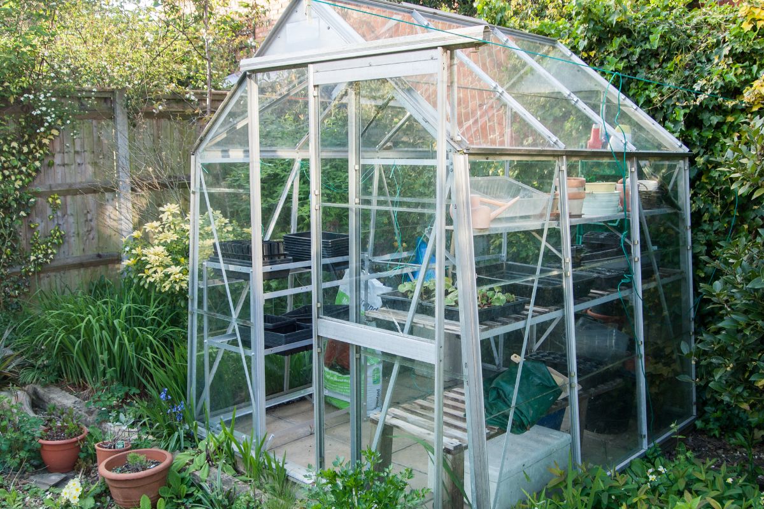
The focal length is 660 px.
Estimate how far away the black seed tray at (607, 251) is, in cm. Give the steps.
Opposite edges: (583, 251), (628, 245)
Real size ≈ 27.5 cm
Apparent size = sqrt((628 - 583)^2 + (251 - 245)^2) = 45 px
Distance from the camera = focal length * real size / apparent size = 660 * 27.5 / 45 = 403.3 cm
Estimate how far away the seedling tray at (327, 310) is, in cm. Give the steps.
Opposite edges: (283, 315), (349, 313)
Real size ≈ 35.9 cm
Apparent size = sqrt((349 - 283)^2 + (315 - 313)^2) = 66 px
Distance from the camera = focal length * real size / apparent size = 660 * 35.9 / 66 = 359.0 cm
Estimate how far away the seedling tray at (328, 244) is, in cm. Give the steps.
Opposite edges: (283, 248), (348, 240)
Real size ≈ 36.4 cm
Apparent size = sqrt((348 - 283)^2 + (248 - 240)^2) = 65 px
Distance from the camera = focal length * real size / apparent size = 660 * 36.4 / 65 = 369.6 cm
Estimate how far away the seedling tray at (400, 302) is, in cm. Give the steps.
Opposite edges: (380, 298), (423, 304)
Real size ≈ 21.4 cm
Apparent size = sqrt((423 - 380)^2 + (304 - 298)^2) = 43 px
Distance from the camera = focal length * real size / apparent size = 660 * 21.4 / 43 = 328.5 cm
